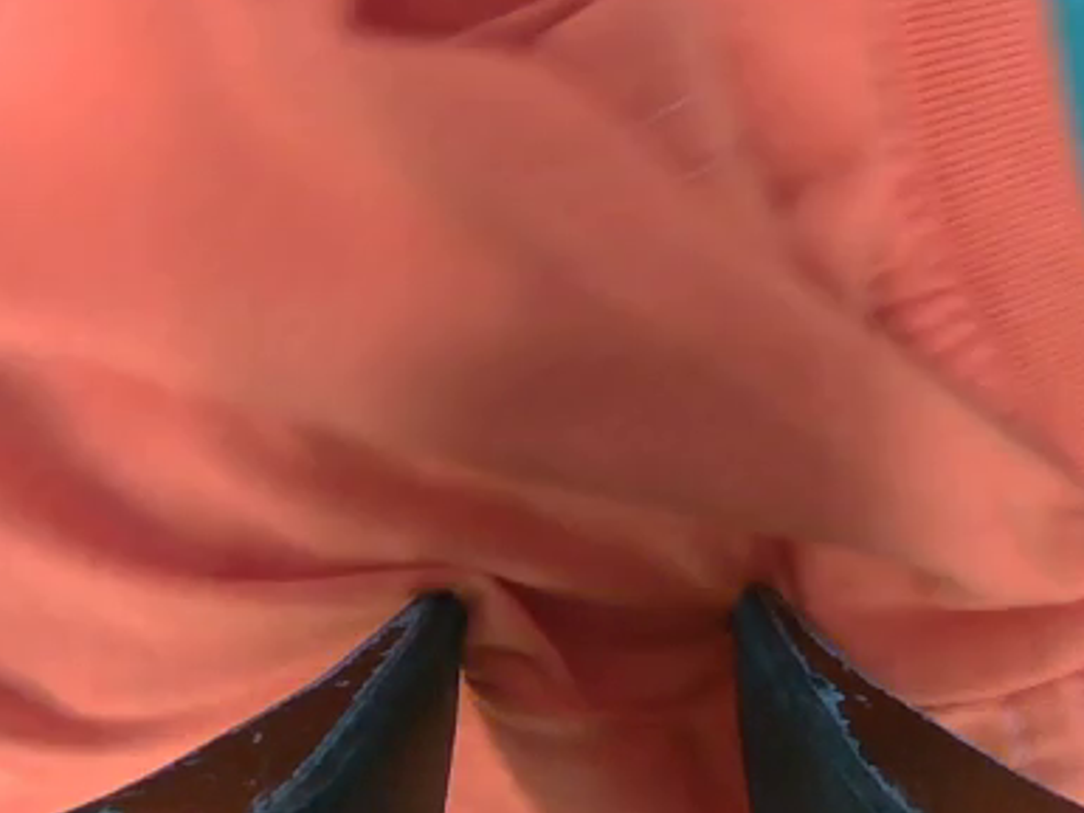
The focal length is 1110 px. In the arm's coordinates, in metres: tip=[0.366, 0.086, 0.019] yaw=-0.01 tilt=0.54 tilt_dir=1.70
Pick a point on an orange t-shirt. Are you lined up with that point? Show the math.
Orange t-shirt: at (297, 201)
Where the gripper would land: (597, 611)
Error right in the image ≈ -0.032 m
Error up in the image ≈ 0.055 m
Image right, in the arm's axes = (cos(yaw), sin(yaw)) = (cos(-0.01), sin(-0.01)) = (1.000, -0.010)
Image up, in the arm's axes = (-sin(yaw), cos(yaw)) = (0.010, 1.000)
Move = error right × image right + error up × image up = -0.032 × (1.000, -0.010) + 0.055 × (0.010, 1.000) = (-0.031, 0.055) m
Goal = tip + move = (0.366, 0.086) + (-0.031, 0.055) = (0.335, 0.141) m
Distance to move = √((-0.031)² + 0.055²) = 0.063 m
Lined up (within 0.02 m)? 0.063 ≥ 0.02, so no
